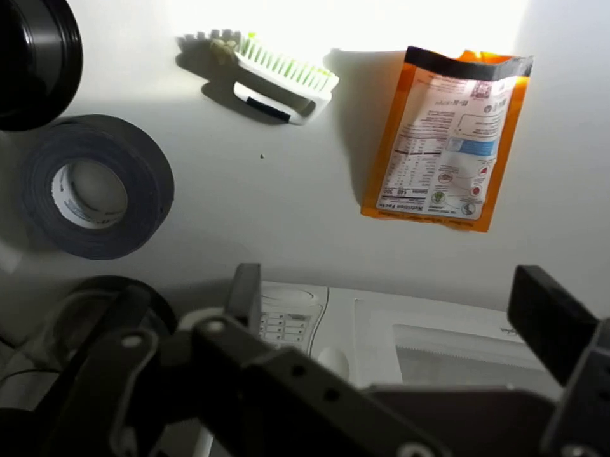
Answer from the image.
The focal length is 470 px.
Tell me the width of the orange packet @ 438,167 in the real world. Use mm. approximately 127 mm
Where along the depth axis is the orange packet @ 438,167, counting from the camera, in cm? approximately 48.0 cm
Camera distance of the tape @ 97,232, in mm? approximately 509 mm
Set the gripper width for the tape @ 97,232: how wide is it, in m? approximately 0.144 m
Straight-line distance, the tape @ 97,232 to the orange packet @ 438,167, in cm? approximately 37.1 cm
